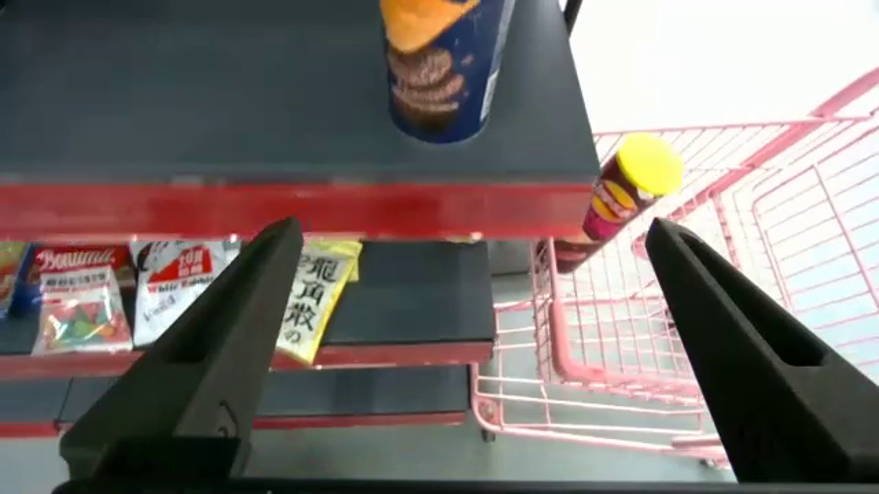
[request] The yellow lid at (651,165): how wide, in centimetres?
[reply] Approximately 6.7 centimetres
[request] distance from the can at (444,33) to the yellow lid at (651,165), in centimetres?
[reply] Approximately 30.5 centimetres
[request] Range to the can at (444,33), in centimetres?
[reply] Approximately 21.0 centimetres
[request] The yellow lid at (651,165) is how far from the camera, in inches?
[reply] Approximately 17.2 inches
